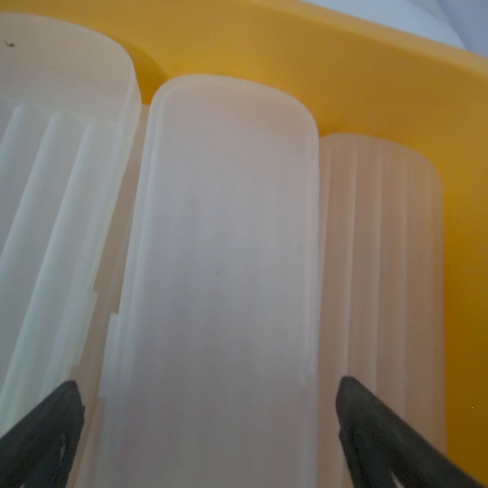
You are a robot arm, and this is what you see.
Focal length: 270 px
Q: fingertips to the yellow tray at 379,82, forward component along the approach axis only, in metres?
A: Roughly 0.081 m ahead of the tips.
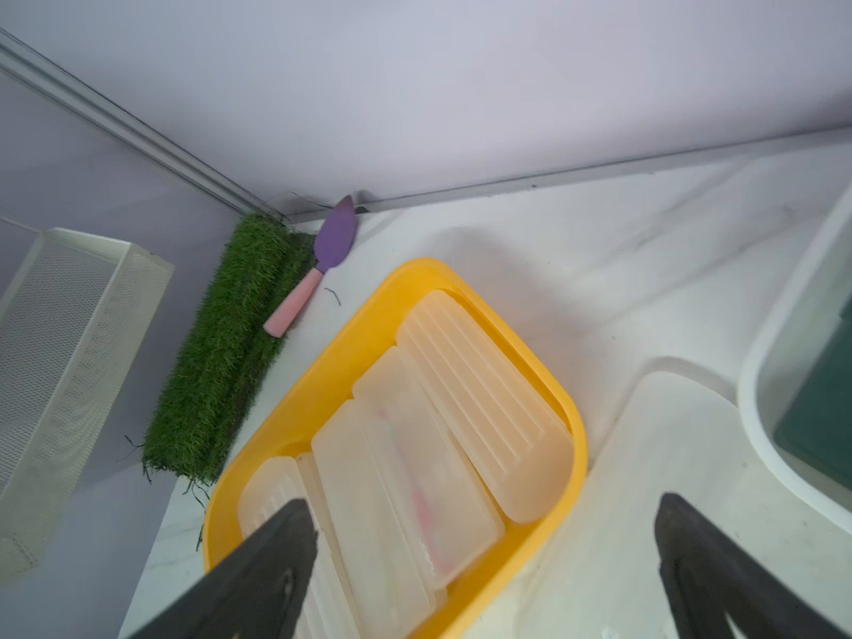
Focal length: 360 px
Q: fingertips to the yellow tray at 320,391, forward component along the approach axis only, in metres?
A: Roughly 0.246 m ahead of the tips.
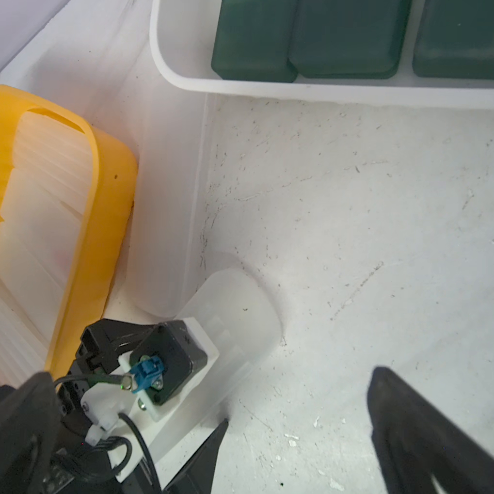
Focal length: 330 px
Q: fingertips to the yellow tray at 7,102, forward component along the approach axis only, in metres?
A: Roughly 0.354 m ahead of the tips.
